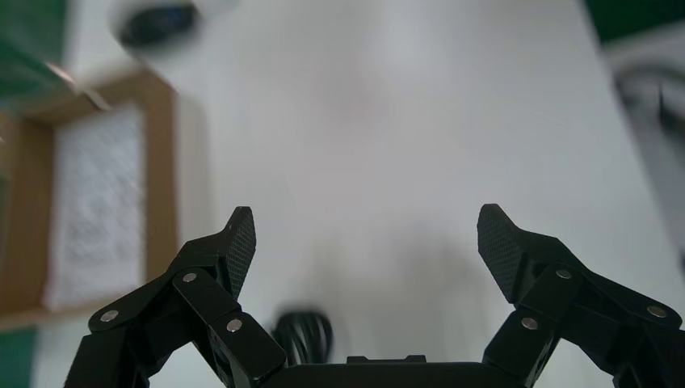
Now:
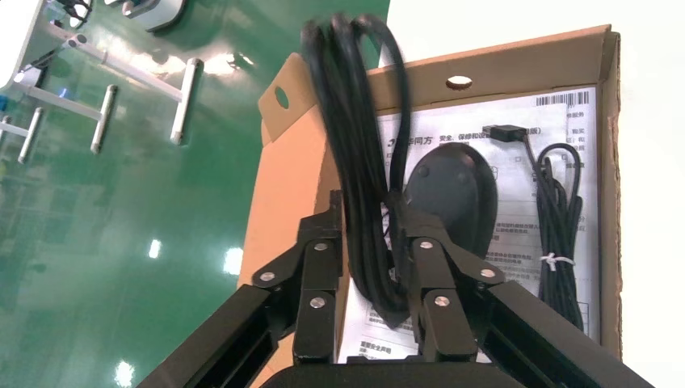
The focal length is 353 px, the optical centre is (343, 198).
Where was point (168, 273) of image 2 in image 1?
out of view
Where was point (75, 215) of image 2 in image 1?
out of view
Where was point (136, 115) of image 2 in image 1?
out of view
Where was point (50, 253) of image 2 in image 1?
out of view
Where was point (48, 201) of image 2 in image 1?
out of view
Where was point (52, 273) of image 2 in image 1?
out of view
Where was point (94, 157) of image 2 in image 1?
out of view
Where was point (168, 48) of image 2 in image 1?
out of view
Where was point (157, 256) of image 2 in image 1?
out of view
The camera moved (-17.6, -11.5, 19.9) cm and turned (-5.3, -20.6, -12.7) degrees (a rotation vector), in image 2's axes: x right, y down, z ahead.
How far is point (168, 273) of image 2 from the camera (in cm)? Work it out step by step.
Match in image 1: out of view, so can't triangulate
Estimated depth ≈ 150.8 cm
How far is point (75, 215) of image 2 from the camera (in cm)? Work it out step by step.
Match in image 1: out of view, so can't triangulate
Estimated depth ≈ 202.6 cm
